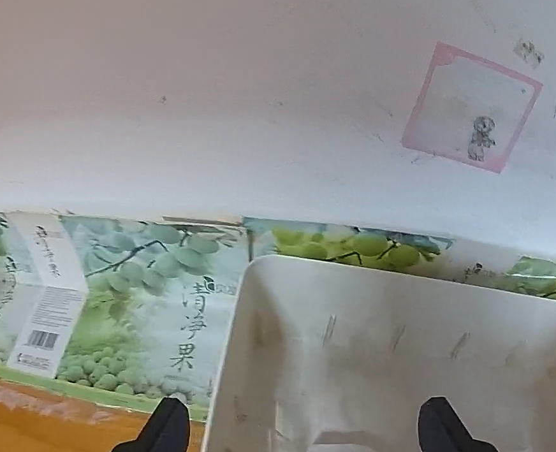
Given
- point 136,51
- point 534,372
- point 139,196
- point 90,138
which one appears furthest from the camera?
point 534,372

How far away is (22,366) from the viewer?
271 millimetres

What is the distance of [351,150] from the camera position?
231 mm

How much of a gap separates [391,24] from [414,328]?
21.9cm

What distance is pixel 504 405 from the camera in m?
0.266

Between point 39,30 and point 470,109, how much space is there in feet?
0.851

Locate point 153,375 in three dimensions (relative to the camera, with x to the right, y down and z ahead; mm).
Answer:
(-99, 113, 277)

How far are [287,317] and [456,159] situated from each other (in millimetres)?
170

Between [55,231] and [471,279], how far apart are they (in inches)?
13.51

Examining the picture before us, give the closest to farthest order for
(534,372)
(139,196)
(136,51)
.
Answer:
(136,51)
(139,196)
(534,372)

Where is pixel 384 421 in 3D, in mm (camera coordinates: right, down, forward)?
(80, 143, 257)

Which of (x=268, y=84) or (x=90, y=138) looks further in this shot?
(x=90, y=138)

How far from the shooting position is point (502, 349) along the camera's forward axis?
28.9 cm

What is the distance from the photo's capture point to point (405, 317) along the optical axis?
0.279 m

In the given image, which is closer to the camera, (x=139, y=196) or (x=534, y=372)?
(x=139, y=196)

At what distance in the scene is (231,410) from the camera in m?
0.217

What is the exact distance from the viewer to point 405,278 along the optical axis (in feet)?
0.832

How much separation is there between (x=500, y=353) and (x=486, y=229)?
0.410 ft

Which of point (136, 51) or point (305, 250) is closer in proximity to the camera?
point (136, 51)

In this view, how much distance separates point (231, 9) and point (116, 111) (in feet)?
0.310

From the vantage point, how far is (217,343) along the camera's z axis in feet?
0.988

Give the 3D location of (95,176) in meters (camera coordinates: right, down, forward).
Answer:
(-0.127, -0.039, 0.254)

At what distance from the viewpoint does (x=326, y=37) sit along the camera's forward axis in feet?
0.620
